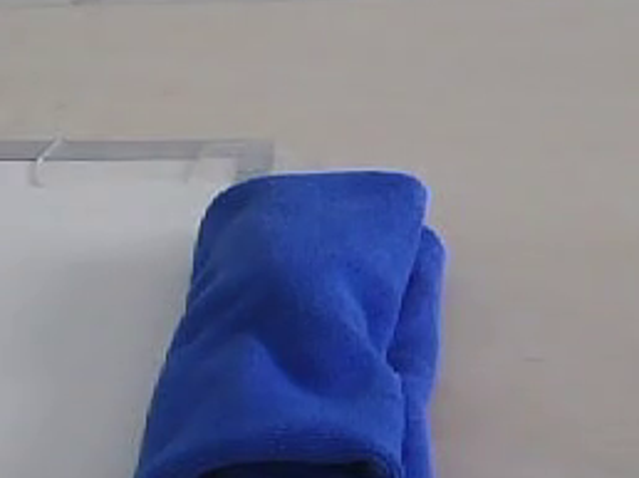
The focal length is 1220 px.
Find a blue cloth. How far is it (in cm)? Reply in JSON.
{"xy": [286, 449], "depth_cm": 32.3}
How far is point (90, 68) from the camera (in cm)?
60.9
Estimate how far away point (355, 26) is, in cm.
62.0
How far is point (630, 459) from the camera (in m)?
0.36
